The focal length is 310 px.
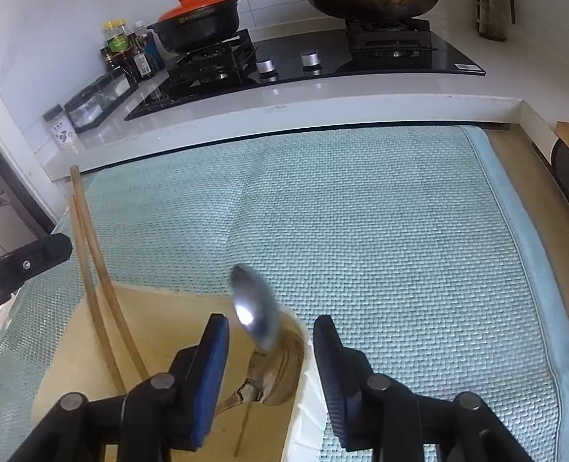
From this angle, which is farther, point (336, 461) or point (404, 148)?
point (404, 148)

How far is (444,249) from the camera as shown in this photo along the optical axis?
293 mm

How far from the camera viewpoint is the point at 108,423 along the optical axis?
5.9cm

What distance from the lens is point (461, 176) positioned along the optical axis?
1.158ft

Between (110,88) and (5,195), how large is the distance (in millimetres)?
439

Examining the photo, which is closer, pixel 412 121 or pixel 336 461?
pixel 336 461

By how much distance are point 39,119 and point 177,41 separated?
41.0 centimetres

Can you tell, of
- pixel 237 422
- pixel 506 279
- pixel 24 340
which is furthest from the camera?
pixel 24 340

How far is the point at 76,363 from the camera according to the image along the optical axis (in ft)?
0.53

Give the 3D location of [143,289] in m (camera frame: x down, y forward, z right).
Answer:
(0.036, 0.175, -0.087)

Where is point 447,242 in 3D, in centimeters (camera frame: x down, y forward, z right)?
(1.1, 29.7, 17.3)

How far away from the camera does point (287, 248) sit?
13.34 inches

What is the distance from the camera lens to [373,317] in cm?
26.3

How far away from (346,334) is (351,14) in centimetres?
58.9

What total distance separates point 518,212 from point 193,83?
0.68 m

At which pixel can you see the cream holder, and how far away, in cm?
(299, 437), 11.4 cm

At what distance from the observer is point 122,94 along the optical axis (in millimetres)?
766

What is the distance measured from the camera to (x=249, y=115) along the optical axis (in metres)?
0.48
